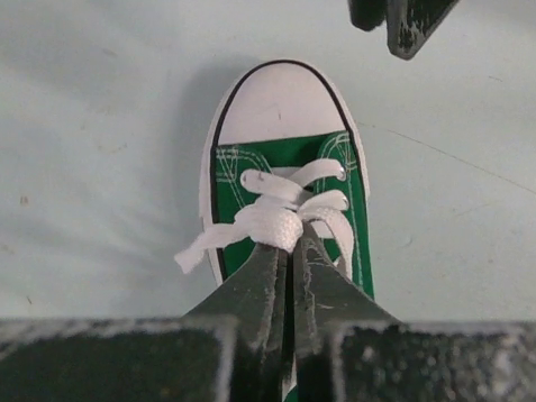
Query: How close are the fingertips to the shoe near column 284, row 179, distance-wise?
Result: 0.095 meters
